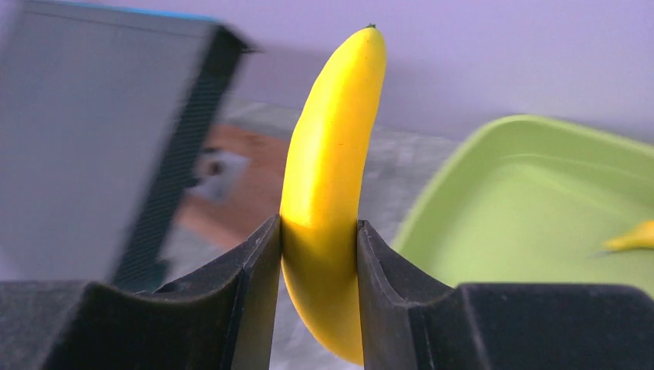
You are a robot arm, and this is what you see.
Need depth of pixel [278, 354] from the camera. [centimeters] Its depth is about 46.5 cm.
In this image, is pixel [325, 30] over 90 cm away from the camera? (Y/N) N.
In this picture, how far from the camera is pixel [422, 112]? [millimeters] About 492 mm from the camera.
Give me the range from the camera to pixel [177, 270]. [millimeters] Roughly 604 mm from the viewpoint.
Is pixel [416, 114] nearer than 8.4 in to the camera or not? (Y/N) N.
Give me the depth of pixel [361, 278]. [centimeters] Maybe 11.0 cm.
